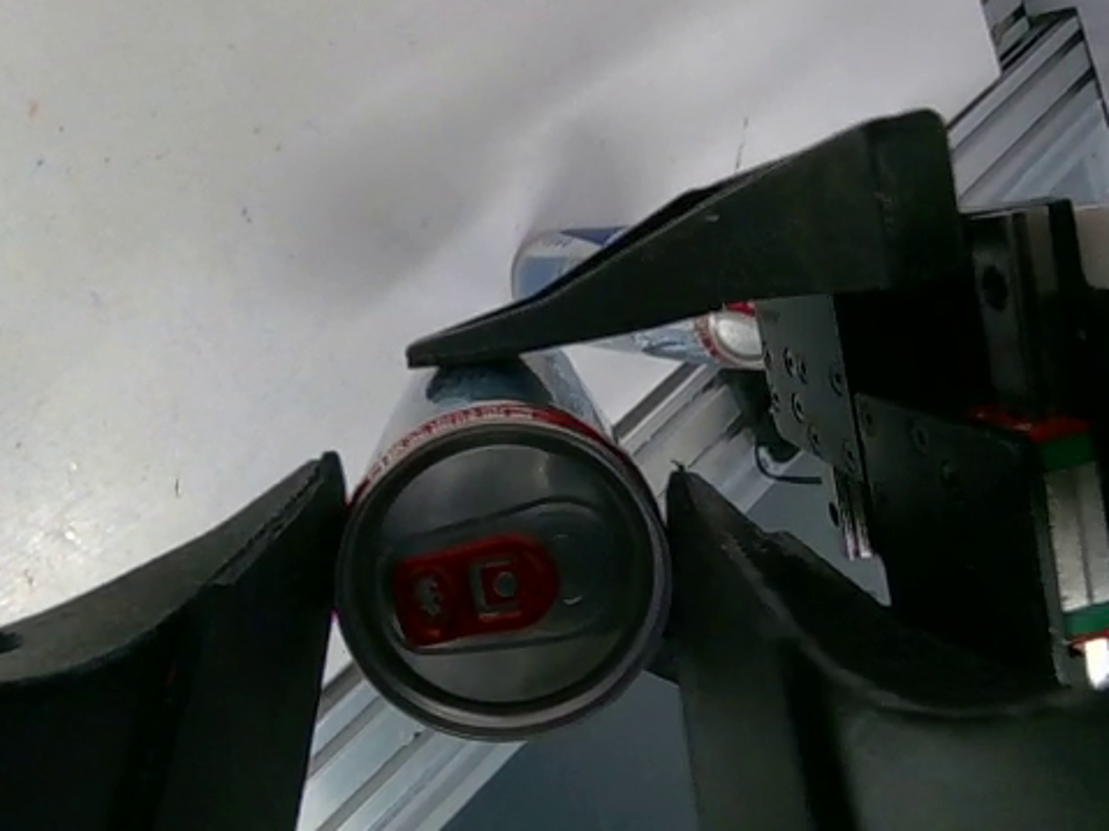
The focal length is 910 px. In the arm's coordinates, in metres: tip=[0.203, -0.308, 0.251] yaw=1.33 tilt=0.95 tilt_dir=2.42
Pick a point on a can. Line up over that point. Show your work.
Can: at (505, 568)
Going straight down, the gripper lands at: (509, 486)
Error right in the picture ≈ -0.010 m
Error up in the picture ≈ -0.009 m
Picture right, in the arm's axes = (cos(yaw), sin(yaw)) = (cos(1.33), sin(1.33)) = (0.238, 0.971)
Picture up, in the arm's axes = (-sin(yaw), cos(yaw)) = (-0.971, 0.238)
Move = error right · picture right + error up · picture up = -0.010 · (0.238, 0.971) + (-0.009) · (-0.971, 0.238) = (0.006, -0.012) m
Goal = tip + move = (0.203, -0.308) + (0.006, -0.012) = (0.209, -0.320) m
Length of the move = √(0.006² + (-0.012)²) = 0.013 m
Lined up to begin with (within 0.02 m)? 0.013 < 0.02, so yes
